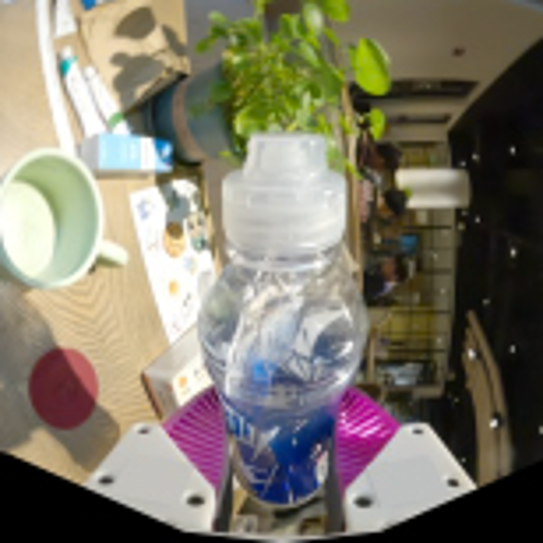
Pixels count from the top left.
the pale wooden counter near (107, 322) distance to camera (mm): 310
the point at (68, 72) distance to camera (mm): 210
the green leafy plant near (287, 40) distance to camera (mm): 246
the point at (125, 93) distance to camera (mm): 293
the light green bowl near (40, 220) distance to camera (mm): 218
